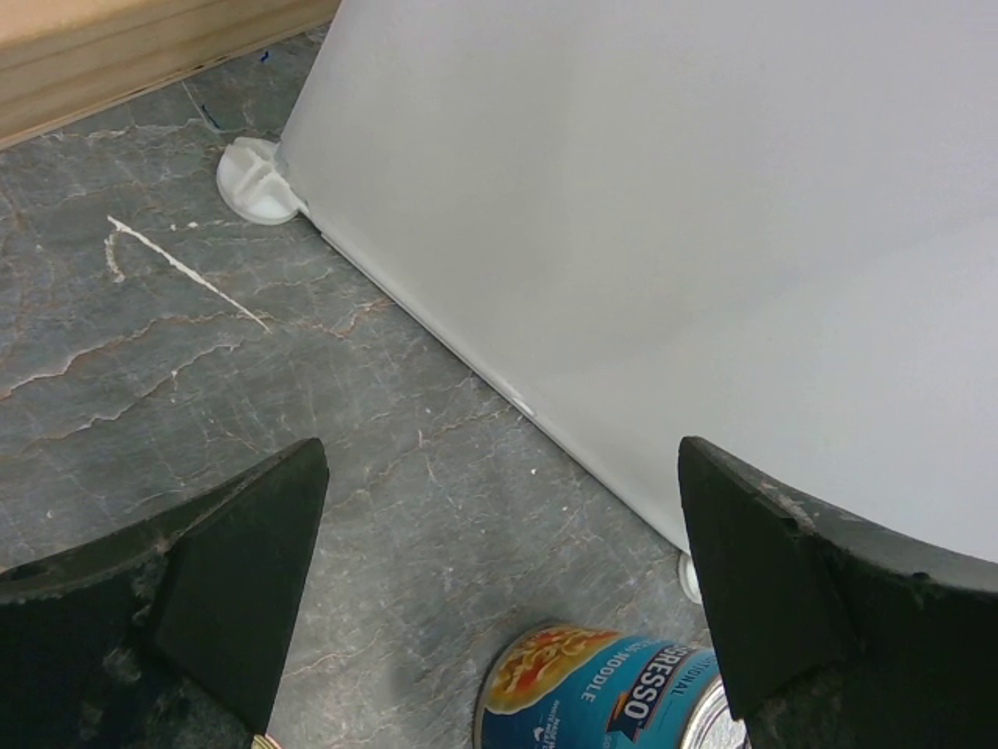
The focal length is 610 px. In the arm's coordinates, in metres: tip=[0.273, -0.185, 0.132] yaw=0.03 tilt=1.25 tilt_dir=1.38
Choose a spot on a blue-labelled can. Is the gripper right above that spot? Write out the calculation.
Blue-labelled can: at (601, 695)
Spot straight below the gripper: (337, 497)
Error right in the image ≈ 0.076 m
Error up in the image ≈ -0.070 m
Image right, in the arm's axes = (cos(yaw), sin(yaw)) = (cos(0.03), sin(0.03)) = (1.000, 0.030)
Image up, in the arm's axes = (-sin(yaw), cos(yaw)) = (-0.030, 1.000)
Move = error right × image right + error up × image up = 0.076 × (1.000, 0.030) + (-0.070) × (-0.030, 1.000) = (0.078, -0.068) m
New position = tip + move = (0.273, -0.185) + (0.078, -0.068) = (0.351, -0.253) m
Length of the move = √(0.078² + (-0.068)²) = 0.103 m
Lined up (within 0.02 m)? 0.103 ≥ 0.02, so no
